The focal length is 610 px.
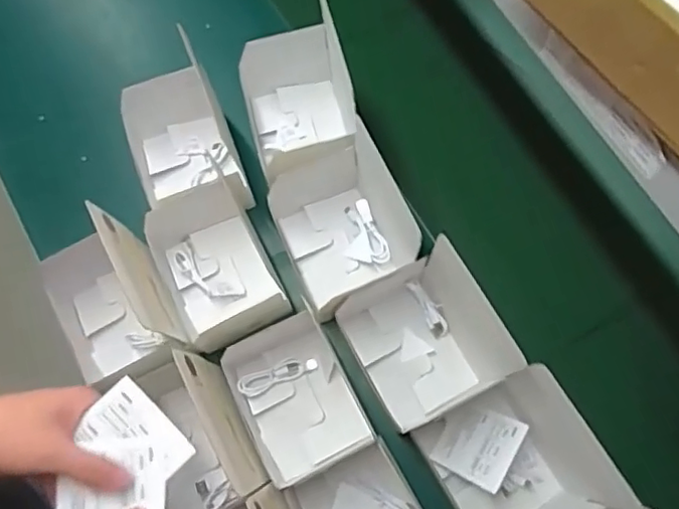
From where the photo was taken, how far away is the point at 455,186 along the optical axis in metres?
0.684

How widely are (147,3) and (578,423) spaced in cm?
78.8

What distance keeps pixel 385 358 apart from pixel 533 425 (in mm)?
174

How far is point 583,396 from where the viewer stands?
63.3cm

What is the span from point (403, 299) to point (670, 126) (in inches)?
17.79

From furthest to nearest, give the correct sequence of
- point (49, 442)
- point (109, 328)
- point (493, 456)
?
point (109, 328) > point (493, 456) > point (49, 442)

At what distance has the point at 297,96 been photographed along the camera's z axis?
0.811m

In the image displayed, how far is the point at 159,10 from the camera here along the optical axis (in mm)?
875

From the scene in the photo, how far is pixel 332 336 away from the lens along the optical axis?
721 mm

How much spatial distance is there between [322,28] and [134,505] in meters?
0.544

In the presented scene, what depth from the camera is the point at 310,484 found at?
0.655 meters

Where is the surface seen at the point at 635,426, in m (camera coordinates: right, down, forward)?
(0.285, 0.166, 0.597)

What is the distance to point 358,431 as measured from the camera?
0.696 m

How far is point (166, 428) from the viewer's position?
1.554 ft

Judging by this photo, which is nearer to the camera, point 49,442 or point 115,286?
point 49,442

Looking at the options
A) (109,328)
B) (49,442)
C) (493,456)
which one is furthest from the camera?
(109,328)

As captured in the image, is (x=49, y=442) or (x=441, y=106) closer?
(x=49, y=442)

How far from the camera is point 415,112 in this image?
66.8 centimetres

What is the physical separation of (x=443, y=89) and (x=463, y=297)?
9.24 inches

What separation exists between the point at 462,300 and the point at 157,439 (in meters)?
0.364

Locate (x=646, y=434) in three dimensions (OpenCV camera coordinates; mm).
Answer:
(291, 171, 587)

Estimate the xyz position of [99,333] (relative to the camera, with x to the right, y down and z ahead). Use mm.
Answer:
(-290, 95, 731)
